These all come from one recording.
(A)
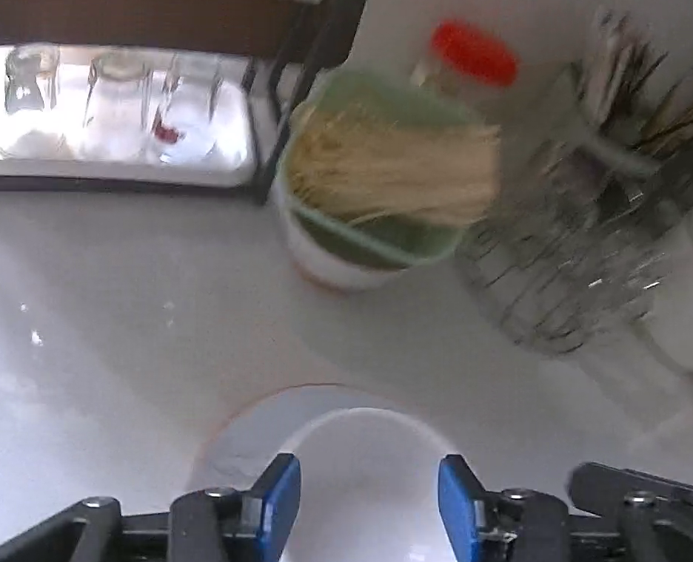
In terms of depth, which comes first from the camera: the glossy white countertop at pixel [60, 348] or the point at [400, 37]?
The glossy white countertop at pixel [60, 348]
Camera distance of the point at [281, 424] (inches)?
12.5 inches
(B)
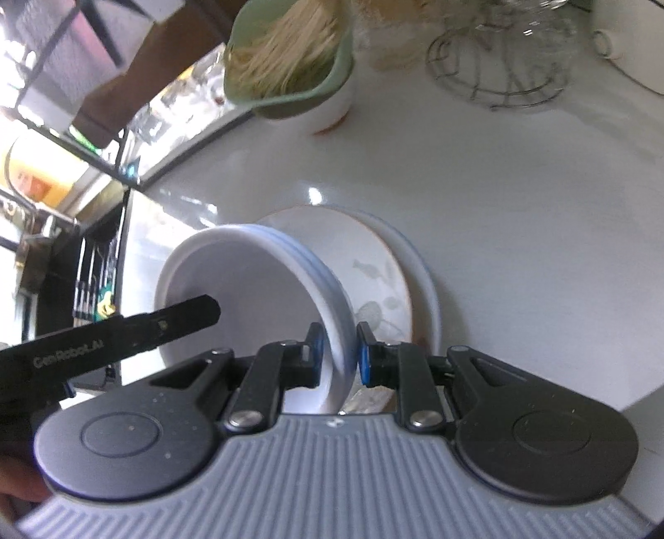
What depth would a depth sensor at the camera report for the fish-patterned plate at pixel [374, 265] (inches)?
8.5 inches
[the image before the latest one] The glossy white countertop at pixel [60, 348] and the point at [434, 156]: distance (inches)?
11.3 inches
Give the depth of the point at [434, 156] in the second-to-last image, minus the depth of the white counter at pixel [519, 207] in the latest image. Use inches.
6.3 inches
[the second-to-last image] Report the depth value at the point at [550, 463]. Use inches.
16.9 inches
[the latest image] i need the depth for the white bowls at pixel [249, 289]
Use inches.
6.5 inches
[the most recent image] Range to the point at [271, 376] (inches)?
2.8 inches
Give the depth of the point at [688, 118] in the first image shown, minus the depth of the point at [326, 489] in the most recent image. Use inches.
23.4 inches
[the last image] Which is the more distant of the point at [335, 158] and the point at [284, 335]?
The point at [335, 158]
